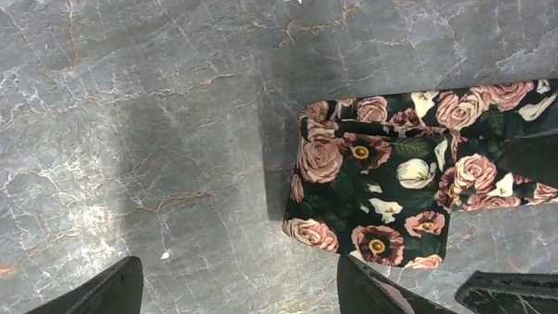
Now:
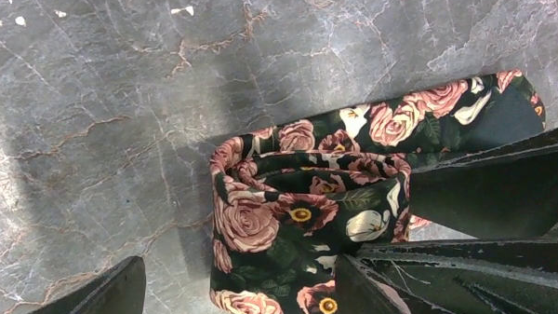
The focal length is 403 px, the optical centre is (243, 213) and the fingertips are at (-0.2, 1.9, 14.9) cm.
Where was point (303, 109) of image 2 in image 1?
[380, 88]
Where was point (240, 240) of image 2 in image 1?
[312, 172]
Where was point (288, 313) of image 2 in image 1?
[342, 246]
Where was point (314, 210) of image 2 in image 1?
[371, 149]
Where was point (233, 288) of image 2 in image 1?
[302, 216]
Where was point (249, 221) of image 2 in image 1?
[320, 155]
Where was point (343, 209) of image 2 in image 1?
[396, 153]
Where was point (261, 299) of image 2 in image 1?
[323, 230]
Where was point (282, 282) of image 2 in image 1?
[341, 216]
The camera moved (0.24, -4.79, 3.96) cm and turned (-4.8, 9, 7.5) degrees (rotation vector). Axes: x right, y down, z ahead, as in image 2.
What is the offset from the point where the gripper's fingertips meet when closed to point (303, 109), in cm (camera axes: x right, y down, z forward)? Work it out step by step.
In image 1: (380, 88)
Lens distortion: small
Corrected for the turn = (380, 88) rotated by (4.8, -9, -7.5) degrees = (296, 43)
Parallax in y = 43 - 109 = -66 px
Pixels from centre = 43 - 213 = -170 px
Depth = (focal length * move down - pixels from centre * move ahead) / parallax = (403 * (-4.79) - (-170) * 3.96) / (-66) = (-1930.37 - (-673.2)) / (-66) = -1257.17 / (-66) = 19.0 cm
Right of the camera = (x - centre x) * depth / focal length = (303 - 243) * 19.0 / 403 = 2.8 cm
Down from the camera = (y - centre y) * depth / focal length = (109 - 213) * 19.0 / 403 = -4.9 cm
From the fingertips = (right, down, depth) - fingertips = (2.8, -4.9, 19.0) - (-0.2, 1.9, 14.9) = (3.0, -6.8, 4.1) cm
Between the fingers? no
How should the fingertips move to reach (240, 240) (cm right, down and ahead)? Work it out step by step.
In image 1: (312, 172)
Lens distortion: small
Corrected for the turn = (312, 172) rotated by (4.8, -9, -7.5) degrees = (241, 134)
Parallax in y = 134 - 240 = -106 px
Pixels from centre = 134 - 213 = -79 px
Depth = (focal length * move down - pixels from centre * move ahead) / parallax = (403 * (-4.79) - (-79) * 3.96) / (-106) = (-1930.37 - (-312.84)) / (-106) = -1617.53 / (-106) = 15.3 cm
Right of the camera = (x - centre x) * depth / focal length = (240 - 243) * 15.3 / 403 = -0.1 cm
Down from the camera = (y - centre y) * depth / focal length = (240 - 213) * 15.3 / 403 = 1.0 cm
From the fingertips = (right, down, depth) - fingertips = (-0.1, 1.0, 15.3) - (-0.2, 1.9, 14.9) = (0.1, -0.9, 0.4) cm
Between the fingers? maybe
